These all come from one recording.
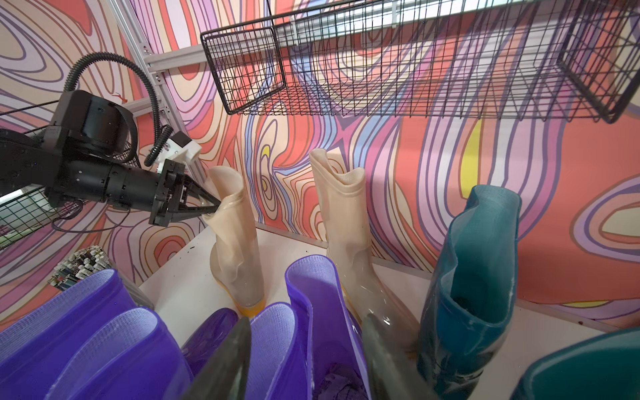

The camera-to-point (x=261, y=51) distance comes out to four hundred fifty millimetres.
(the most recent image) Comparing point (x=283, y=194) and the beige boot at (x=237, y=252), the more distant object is point (x=283, y=194).
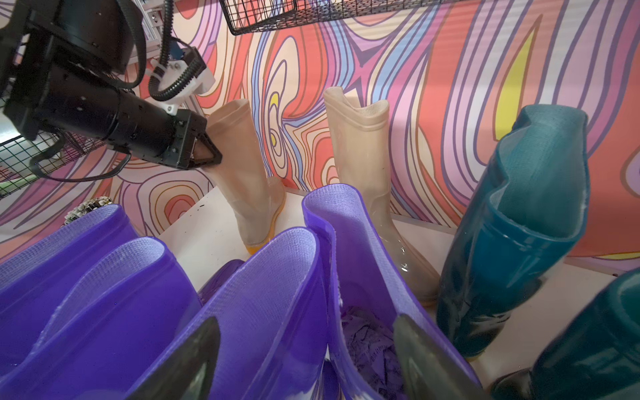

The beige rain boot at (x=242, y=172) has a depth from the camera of three hundred ninety-three millimetres.
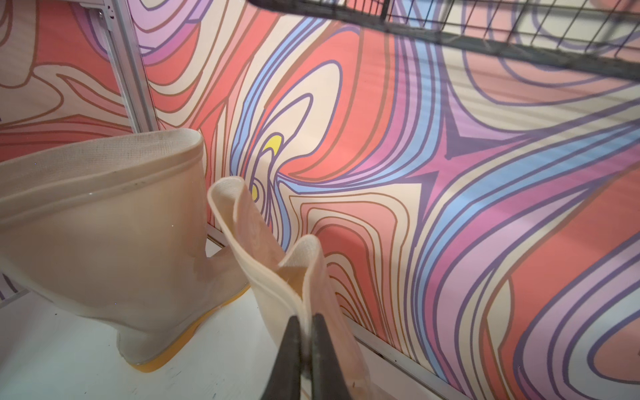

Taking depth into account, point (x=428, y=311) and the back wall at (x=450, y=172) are one hundred ninety-four millimetres apart.
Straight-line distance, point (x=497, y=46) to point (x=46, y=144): six hundred one millimetres.
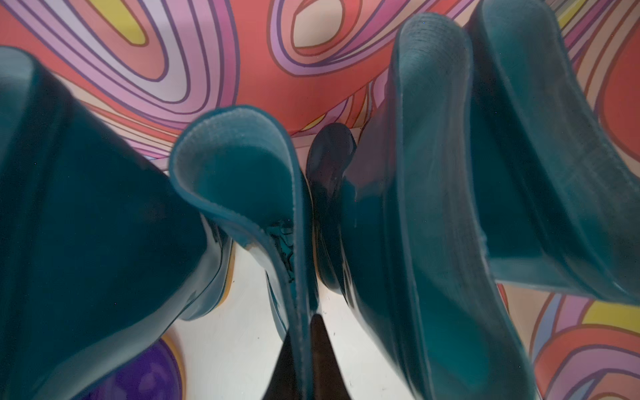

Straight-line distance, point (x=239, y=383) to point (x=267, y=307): ninety-three millimetres.
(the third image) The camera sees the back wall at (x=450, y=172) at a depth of two hundred thirty-six millimetres.
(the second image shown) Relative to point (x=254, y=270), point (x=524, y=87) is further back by one hundred sixty-two millimetres.
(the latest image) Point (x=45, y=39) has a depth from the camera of two hundred nineteen millimetres.
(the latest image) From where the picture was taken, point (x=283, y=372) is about sixty-three millimetres away.
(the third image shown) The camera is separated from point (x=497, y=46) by one hundred eighty millimetres.
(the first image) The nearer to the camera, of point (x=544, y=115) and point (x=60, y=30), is point (x=544, y=115).
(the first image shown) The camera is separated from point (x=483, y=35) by two hundred eighty-nine millimetres.
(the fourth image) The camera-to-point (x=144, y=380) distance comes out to two hundred sixty millimetres.
